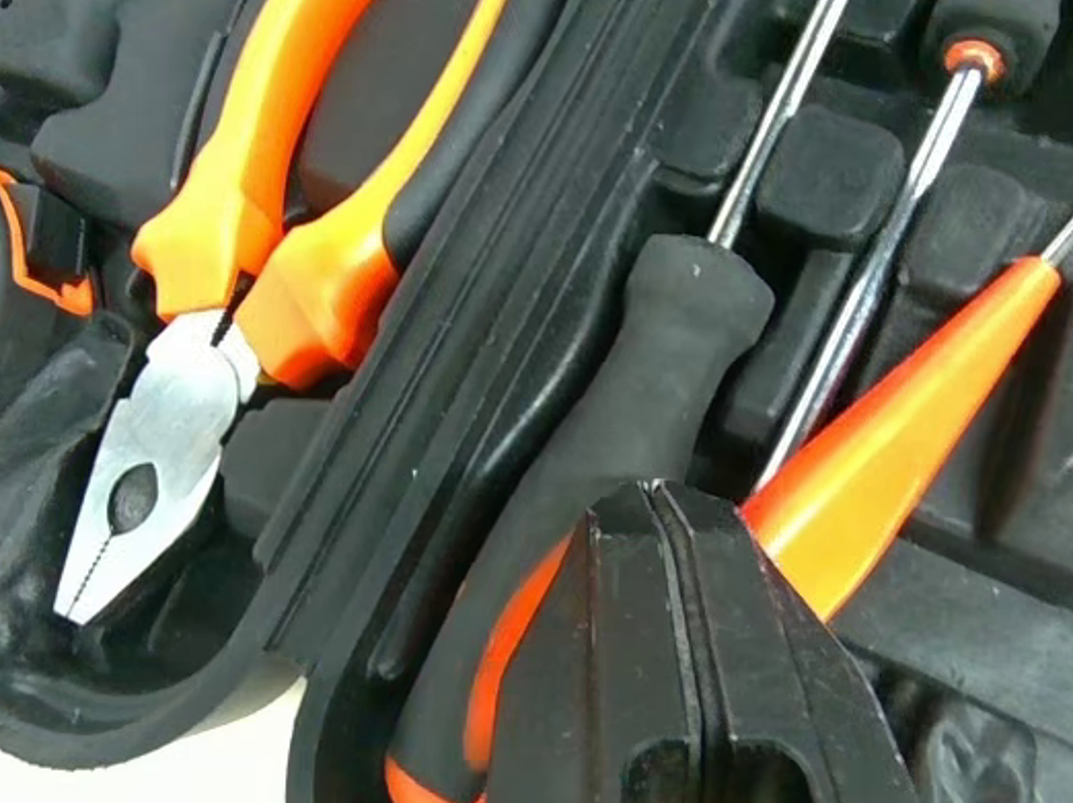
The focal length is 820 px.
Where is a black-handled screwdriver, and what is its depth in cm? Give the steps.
Pixel: (697, 309)
Edges: (594, 378), (697, 433)
Span in the image = √((697 - 594)² + (433 - 378)²) = 117 px
Physical span ≈ 1.6 cm
Depth = focal length · physical span / span in the image = 820 · 1.6 / 117 = 11.2 cm
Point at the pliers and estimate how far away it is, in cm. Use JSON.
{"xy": [264, 304], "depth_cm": 12.1}
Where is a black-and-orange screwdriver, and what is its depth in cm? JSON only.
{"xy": [843, 495], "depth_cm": 10.1}
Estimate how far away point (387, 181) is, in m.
0.124
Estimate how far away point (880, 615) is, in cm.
11.3
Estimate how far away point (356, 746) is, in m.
0.107
